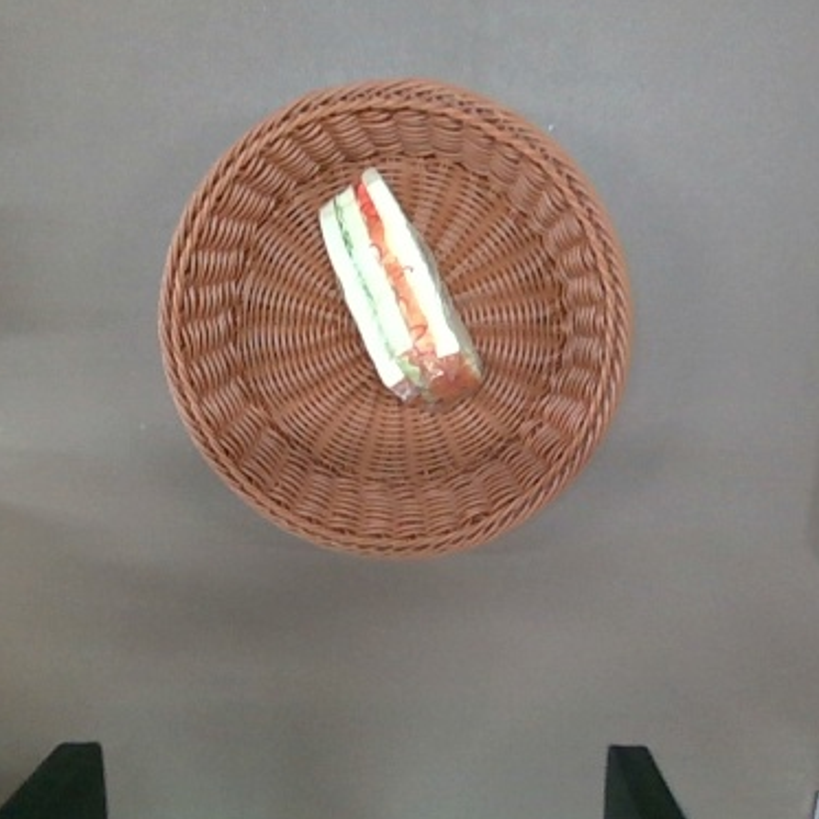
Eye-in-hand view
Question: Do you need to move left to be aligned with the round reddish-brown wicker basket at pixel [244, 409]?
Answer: Yep

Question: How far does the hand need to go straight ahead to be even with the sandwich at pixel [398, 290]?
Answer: 33.3 cm

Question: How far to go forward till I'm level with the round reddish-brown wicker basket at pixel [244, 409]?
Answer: 42.7 cm

